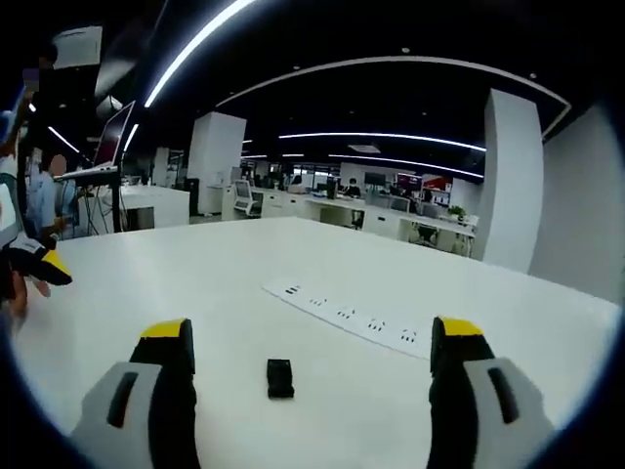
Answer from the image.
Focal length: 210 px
<question>How far away does the white worktop at (293, 254) sit from the point where this was shot? Answer in cm.</question>
<answer>45.1</answer>
<question>How much greater is the camera distance to the spot at pixel (385, 245) than to the spot at pixel (294, 260)? Answer in cm.</question>
<answer>20.9</answer>
<question>camera to the white power strip at (352, 318) longer than camera to the spot at pixel (294, 134)?</question>
<answer>no</answer>
<question>Tell me the distance from the viewpoint to the spot at pixel (362, 249). Answer in cm.</question>
<answer>55.3</answer>
<question>Work out whether the spot at pixel (160, 221) or the spot at pixel (207, 293) is the more distant one.</question>
<answer>spot at pixel (160, 221)</answer>
